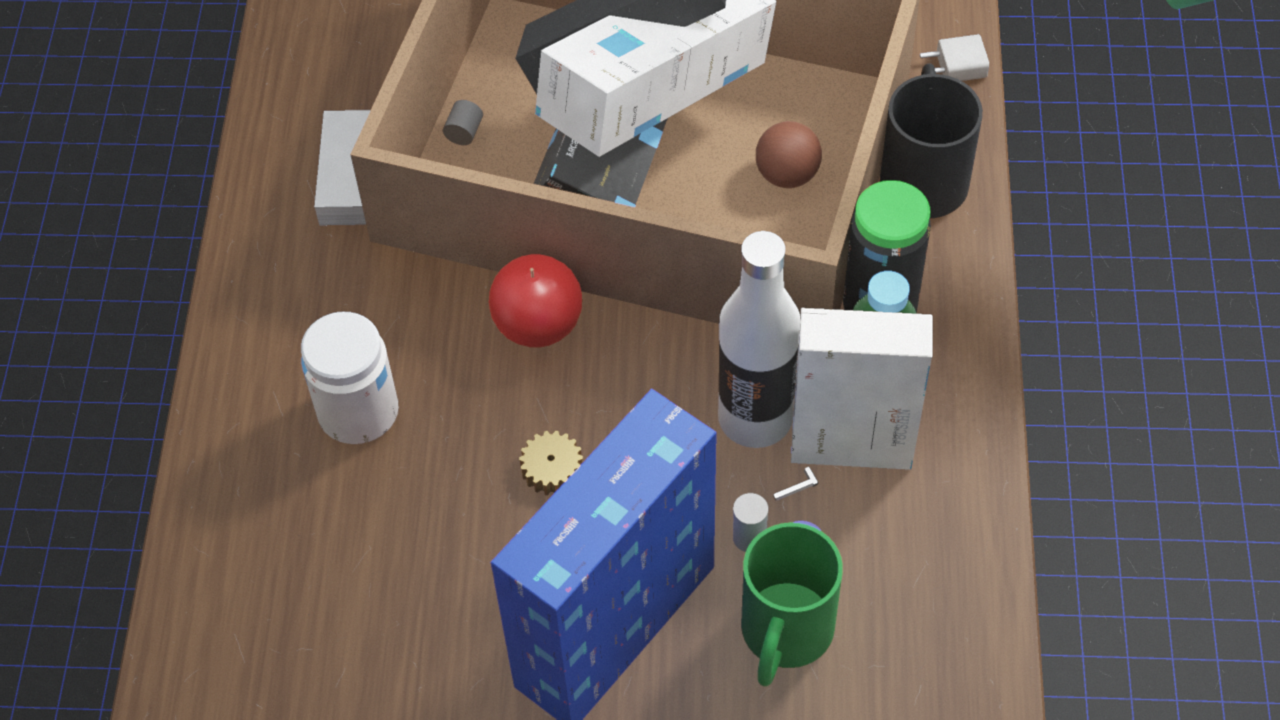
camera-to-jar at (887, 239) distance - 1.58 meters
depth at the spot at pixel (53, 591) - 2.43 meters
sensor-to-gear at (549, 461) distance - 1.62 meters
the box at (609, 558) depth value - 1.37 meters
camera-to-spot at pixel (851, 192) distance - 1.62 meters
distance between the spot at pixel (552, 573) and the box at (609, 558) - 0.04 meters
the spot at pixel (434, 202) distance from lens - 1.68 meters
deeper object, the hex key at (798, 487) vs the spot at pixel (1162, 629) - the spot at pixel (1162, 629)
